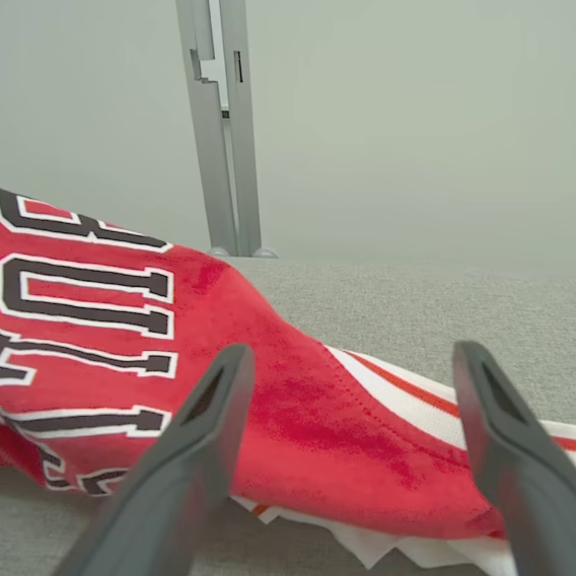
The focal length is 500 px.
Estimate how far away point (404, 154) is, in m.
0.655
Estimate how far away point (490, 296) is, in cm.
36.9
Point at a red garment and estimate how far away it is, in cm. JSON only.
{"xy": [15, 343], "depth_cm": 16.4}
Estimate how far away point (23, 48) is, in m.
0.619
